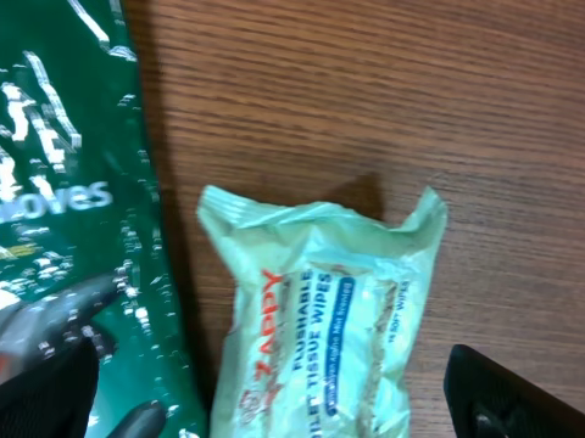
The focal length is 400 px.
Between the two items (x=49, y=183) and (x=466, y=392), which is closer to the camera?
(x=466, y=392)

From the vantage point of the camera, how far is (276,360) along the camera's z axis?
0.121m

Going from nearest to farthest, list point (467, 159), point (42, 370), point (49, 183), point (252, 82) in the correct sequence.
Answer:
point (42, 370)
point (49, 183)
point (252, 82)
point (467, 159)

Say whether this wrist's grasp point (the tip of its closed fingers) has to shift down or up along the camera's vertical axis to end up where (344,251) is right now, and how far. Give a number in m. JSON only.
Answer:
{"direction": "up", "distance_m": 0.025}

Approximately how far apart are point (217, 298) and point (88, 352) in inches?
2.28

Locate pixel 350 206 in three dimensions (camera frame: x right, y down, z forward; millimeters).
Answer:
(21, -5, 148)

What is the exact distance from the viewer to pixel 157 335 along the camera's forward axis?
0.126m

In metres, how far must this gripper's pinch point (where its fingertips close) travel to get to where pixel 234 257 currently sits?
0.037

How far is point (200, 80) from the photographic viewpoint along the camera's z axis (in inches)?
5.09

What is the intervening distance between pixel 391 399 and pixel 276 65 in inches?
4.73

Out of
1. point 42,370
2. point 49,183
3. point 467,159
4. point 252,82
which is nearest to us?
point 42,370

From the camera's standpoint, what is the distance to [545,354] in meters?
0.181

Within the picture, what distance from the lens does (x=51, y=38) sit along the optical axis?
0.343 feet

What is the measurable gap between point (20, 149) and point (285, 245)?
8.0cm

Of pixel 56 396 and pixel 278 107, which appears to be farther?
pixel 278 107

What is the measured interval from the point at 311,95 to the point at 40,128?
0.280 ft

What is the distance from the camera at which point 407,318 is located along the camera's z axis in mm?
128

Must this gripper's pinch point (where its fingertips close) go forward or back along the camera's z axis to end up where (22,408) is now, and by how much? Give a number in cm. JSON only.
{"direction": "back", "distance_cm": 3.0}

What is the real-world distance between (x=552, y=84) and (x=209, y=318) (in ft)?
0.526

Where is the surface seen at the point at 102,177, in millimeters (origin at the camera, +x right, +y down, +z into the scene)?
(-56, -12, 114)

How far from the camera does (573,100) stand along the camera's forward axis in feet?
0.532

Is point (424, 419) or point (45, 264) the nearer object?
point (45, 264)

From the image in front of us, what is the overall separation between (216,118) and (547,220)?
5.56 inches

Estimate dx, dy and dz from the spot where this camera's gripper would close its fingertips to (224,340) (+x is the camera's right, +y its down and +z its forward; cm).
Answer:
(-2.0, 1.0, 5.0)

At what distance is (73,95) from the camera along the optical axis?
108 millimetres

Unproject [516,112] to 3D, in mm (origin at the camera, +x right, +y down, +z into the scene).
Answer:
(87, -42, 157)

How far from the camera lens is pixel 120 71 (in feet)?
0.362
